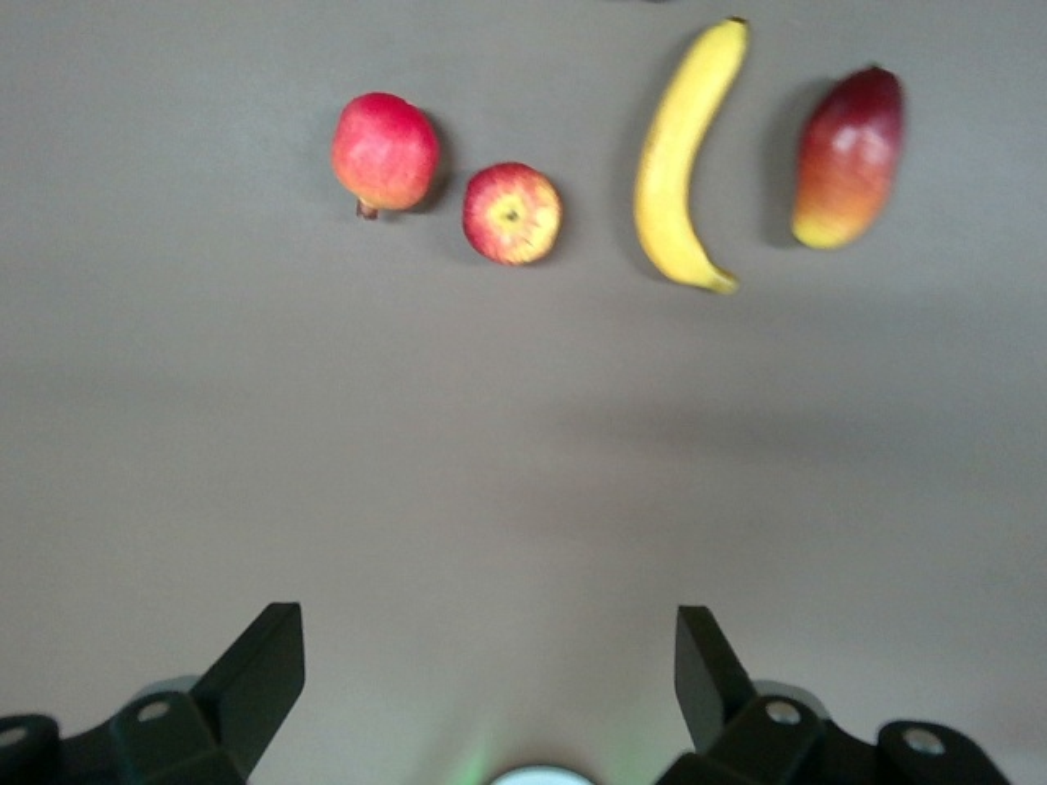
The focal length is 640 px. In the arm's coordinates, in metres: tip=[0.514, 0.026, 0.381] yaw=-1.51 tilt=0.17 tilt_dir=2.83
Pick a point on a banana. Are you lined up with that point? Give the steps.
Banana: pixel (699, 85)
Spot straight below the gripper: (543, 362)
Gap right in the image ~ 0.113 m
Gap up in the image ~ 0.204 m
Image right, in the arm's axes = (cos(yaw), sin(yaw)) = (cos(-1.51), sin(-1.51)) = (0.061, -0.998)
Image up, in the arm's axes = (-sin(yaw), cos(yaw)) = (0.998, 0.061)
Move = gap right * image right + gap up * image up = 0.113 * (0.061, -0.998) + 0.204 * (0.998, 0.061) = (0.210, -0.100) m
Target = tip + move = (0.514, 0.026) + (0.210, -0.100) = (0.724, -0.074) m
Length of the move = sqrt(0.210**2 + (-0.100)**2) = 0.233 m
Lined up (within 0.02 m)? 0.233 >= 0.02, so no
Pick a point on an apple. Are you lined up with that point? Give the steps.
Apple: pixel (511, 208)
Spot straight below the gripper: (543, 362)
Gap right in the image ~ -0.019 m
Gap up in the image ~ 0.122 m
Image right, in the arm's axes = (cos(yaw), sin(yaw)) = (cos(-1.51), sin(-1.51)) = (0.061, -0.998)
Image up, in the arm's axes = (-sin(yaw), cos(yaw)) = (0.998, 0.061)
Move = gap right * image right + gap up * image up = -0.019 * (0.061, -0.998) + 0.122 * (0.998, 0.061) = (0.121, 0.026) m
Target = tip + move = (0.514, 0.026) + (0.121, 0.026) = (0.635, 0.052) m
Length of the move = sqrt(0.121**2 + 0.026**2) = 0.124 m
Lined up (within 0.02 m)? 0.124 >= 0.02, so no
